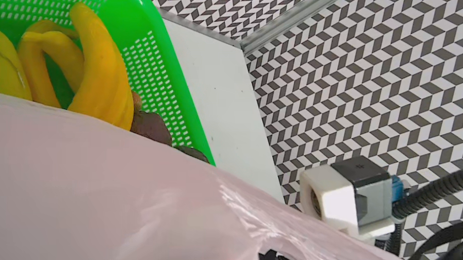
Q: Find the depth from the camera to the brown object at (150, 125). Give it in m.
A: Approx. 0.446 m
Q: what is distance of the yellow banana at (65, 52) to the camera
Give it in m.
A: Approx. 0.405 m
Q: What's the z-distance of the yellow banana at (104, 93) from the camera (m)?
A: Approx. 0.359 m
